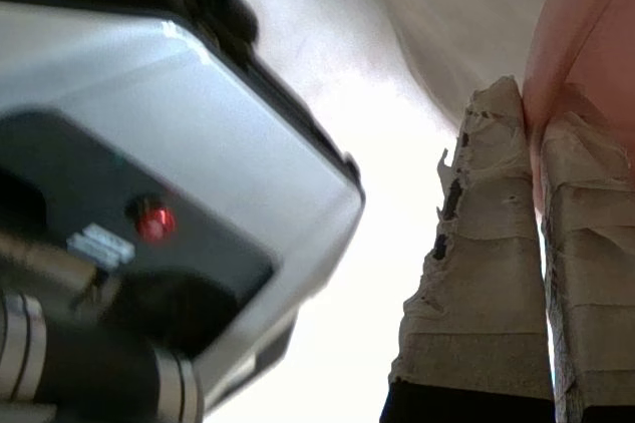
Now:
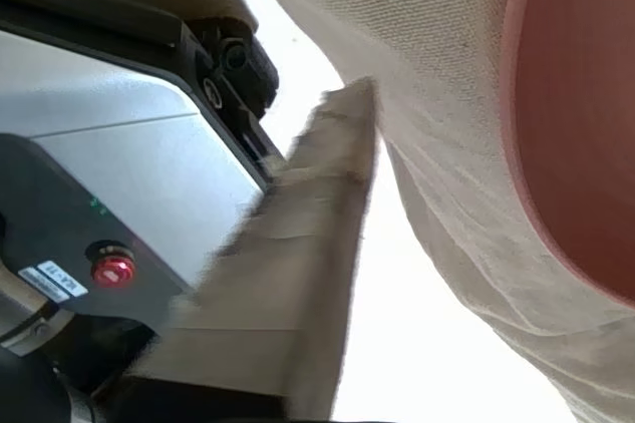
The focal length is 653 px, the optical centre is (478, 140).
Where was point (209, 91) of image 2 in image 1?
[204, 30]
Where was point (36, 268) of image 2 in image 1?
[82, 233]
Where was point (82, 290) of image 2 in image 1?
[130, 247]
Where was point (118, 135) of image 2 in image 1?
[133, 87]
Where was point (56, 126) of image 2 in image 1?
[72, 87]
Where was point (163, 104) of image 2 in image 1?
[167, 49]
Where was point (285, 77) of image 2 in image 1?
[258, 17]
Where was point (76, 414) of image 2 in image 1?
[163, 365]
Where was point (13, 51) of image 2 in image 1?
[13, 22]
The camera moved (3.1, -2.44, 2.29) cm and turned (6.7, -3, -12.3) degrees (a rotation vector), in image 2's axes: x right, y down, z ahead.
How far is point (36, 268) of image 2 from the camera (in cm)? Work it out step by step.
Match in image 1: (82, 233)
Lens distortion: too large to triangulate
Estimated depth: about 43.8 cm
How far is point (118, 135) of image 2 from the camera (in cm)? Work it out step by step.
Match in image 1: (133, 87)
Lens distortion: small
With the camera's turn undone = (133, 87) rotated by (-6.7, 3, 12.3) degrees = (189, 97)
Shift in x = 189 - 118 = 71 px
Pixels from centre = 189 - 478 = -289 px
Depth = (focal length * move right - pixels from centre * move ahead) / shift = (653 * 3.1 - (-289) * 2.29) / 71 = (2024.3 - (-661.81)) / 71 = 2686.11 / 71 = 37.8 cm
